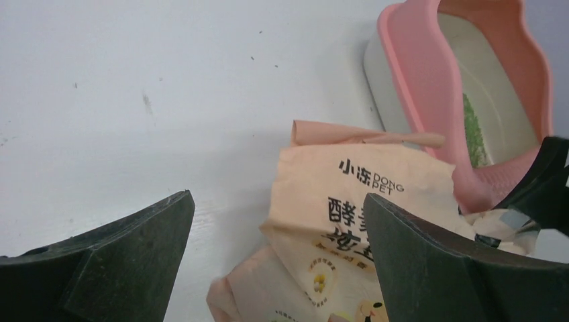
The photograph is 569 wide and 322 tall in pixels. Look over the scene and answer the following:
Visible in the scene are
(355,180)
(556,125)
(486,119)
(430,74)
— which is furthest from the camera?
(556,125)

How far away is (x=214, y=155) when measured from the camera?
1.188 feet

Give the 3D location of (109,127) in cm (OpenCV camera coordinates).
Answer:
(-20.3, -4.1, 32.7)

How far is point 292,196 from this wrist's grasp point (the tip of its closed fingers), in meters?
0.06

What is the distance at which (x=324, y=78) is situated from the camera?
0.47 meters

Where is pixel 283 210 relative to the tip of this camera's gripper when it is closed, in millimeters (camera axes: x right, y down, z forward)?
(1, 16, 56)

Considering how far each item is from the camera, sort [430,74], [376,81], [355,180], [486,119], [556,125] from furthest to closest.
[556,125] > [486,119] > [376,81] > [430,74] > [355,180]

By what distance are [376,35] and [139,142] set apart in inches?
14.80

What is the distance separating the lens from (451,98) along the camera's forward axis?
363 mm

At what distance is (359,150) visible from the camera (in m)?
0.25

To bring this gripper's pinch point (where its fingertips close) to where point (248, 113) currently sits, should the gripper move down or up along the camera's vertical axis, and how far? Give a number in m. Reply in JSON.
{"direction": "up", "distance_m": 0.087}

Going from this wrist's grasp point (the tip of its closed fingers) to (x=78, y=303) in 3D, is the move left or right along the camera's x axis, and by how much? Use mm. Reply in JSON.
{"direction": "left", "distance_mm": 46}

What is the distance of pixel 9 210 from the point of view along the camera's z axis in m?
0.27

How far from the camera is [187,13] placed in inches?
16.25

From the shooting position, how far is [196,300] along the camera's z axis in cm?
30.5

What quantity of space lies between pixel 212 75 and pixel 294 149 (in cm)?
23.4

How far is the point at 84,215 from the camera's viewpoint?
0.957 ft

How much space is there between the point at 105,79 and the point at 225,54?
0.16m

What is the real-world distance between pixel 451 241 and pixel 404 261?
0.063 ft

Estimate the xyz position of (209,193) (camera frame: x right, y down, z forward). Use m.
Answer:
(-0.094, 0.035, 0.345)

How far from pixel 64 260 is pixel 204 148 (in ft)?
0.99

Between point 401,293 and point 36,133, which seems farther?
point 36,133

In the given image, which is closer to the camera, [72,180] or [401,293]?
[401,293]

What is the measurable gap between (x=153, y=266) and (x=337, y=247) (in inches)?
5.75

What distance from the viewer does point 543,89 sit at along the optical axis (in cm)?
46.8

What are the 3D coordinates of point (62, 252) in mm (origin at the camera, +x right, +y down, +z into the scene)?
(-57, 22, 72)

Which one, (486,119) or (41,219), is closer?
(41,219)
